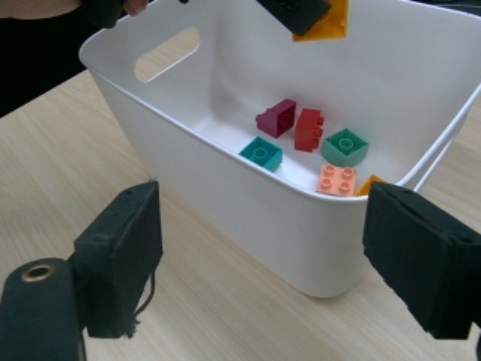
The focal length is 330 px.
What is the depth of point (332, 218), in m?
0.148
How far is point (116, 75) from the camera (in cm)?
28.8
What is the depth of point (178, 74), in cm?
34.1
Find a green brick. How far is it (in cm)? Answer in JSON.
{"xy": [344, 145], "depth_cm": 32.3}
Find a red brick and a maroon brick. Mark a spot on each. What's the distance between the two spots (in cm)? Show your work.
Red brick: pixel (307, 130), depth ~ 32.2 cm
Maroon brick: pixel (277, 118), depth ~ 33.8 cm
Difference in the image plane ~ 3.1 cm
Depth difference = 33.8 - 32.2 = 1.6 cm
Total distance = sqrt(difference in the image plane**2 + depth difference**2) = sqrt(3.1**2 + 1.6**2) = 3.5 cm
